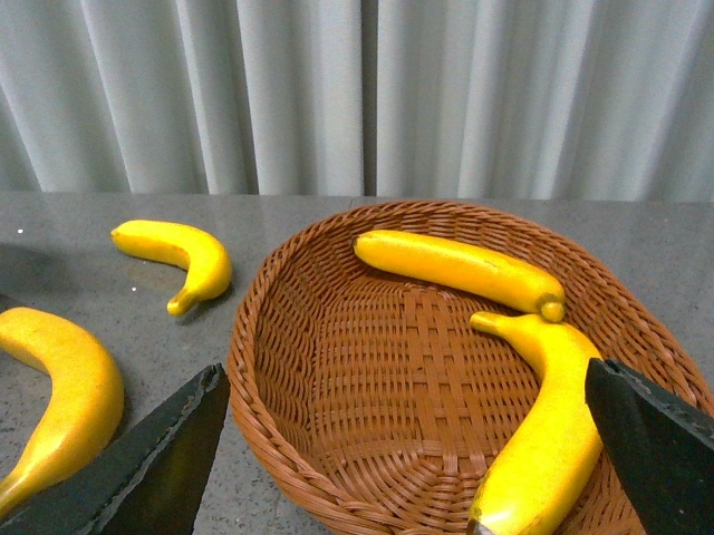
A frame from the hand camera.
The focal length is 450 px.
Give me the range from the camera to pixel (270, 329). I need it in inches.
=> Around 11.7 inches.
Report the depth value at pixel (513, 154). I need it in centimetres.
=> Around 64.2 centimetres.
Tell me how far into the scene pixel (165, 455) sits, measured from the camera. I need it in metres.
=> Around 0.073 metres.
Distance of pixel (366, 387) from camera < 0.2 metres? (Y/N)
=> N.
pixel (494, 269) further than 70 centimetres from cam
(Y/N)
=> N.
